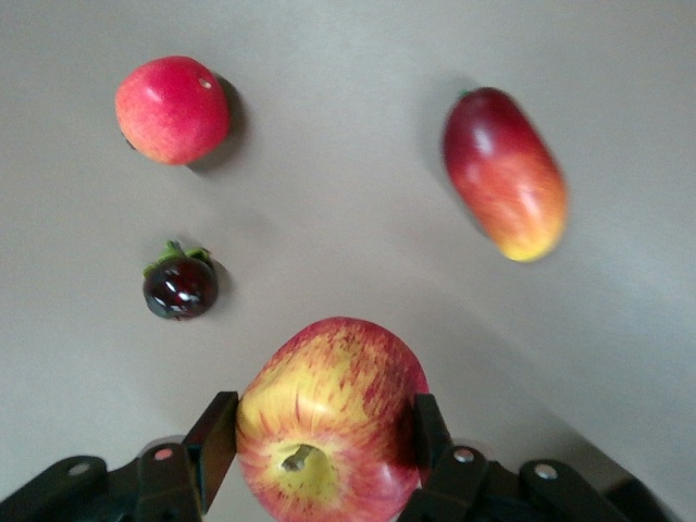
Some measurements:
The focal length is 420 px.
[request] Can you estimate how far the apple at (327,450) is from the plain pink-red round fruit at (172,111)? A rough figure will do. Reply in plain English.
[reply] The 3D distance between the plain pink-red round fruit at (172,111) and the apple at (327,450) comes to 25 cm.
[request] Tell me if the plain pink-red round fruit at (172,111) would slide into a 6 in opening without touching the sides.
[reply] yes
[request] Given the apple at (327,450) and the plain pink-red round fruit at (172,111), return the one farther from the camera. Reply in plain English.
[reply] Of the apple at (327,450) and the plain pink-red round fruit at (172,111), the one with the larger depth is the plain pink-red round fruit.
